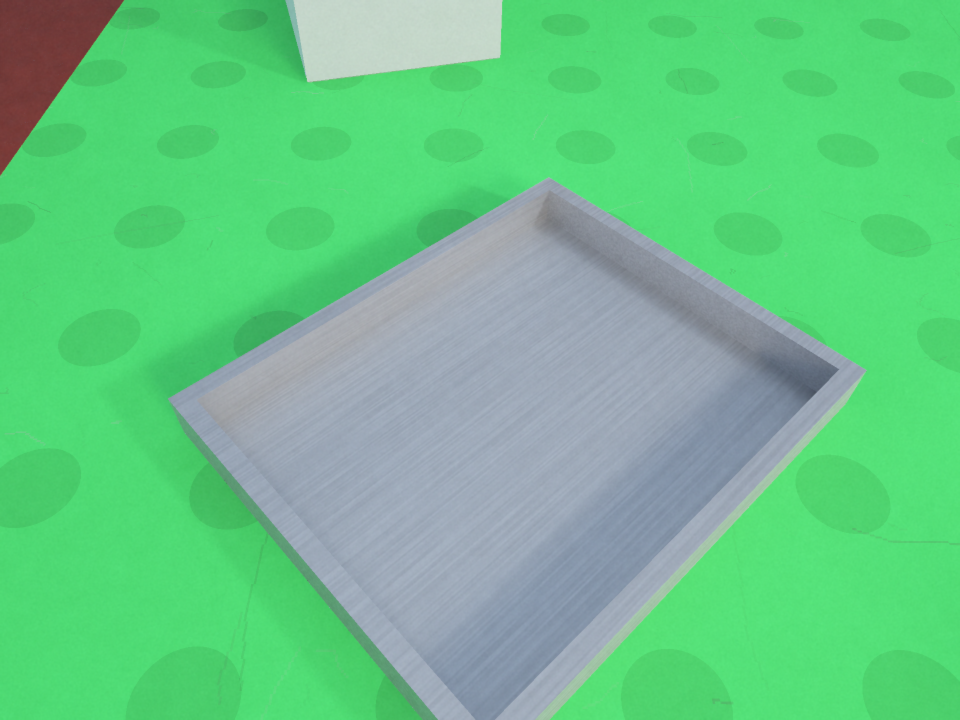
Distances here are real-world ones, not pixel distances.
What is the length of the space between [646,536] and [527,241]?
110 millimetres

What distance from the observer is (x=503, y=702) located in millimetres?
153

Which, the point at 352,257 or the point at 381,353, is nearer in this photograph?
the point at 381,353

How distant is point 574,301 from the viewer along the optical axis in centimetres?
22.9

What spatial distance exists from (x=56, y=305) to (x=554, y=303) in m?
0.15

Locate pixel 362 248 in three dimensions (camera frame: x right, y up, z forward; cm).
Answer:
(-3.9, 3.7, 24.9)

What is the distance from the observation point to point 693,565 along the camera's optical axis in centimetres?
17.5

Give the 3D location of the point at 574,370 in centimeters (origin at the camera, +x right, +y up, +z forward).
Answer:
(2.7, -0.3, 21.1)

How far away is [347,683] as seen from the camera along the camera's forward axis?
0.517 feet

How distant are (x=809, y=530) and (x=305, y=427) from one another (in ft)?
0.42

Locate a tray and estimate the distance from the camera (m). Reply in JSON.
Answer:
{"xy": [513, 446], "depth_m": 0.194}

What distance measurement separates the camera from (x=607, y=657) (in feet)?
0.53

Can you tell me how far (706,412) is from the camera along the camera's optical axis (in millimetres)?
202

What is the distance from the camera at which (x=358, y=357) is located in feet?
0.70

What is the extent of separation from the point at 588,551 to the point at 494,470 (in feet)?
0.10

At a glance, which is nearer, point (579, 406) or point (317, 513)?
point (317, 513)

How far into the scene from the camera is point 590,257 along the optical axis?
9.56 inches

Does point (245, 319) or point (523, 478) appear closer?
point (523, 478)
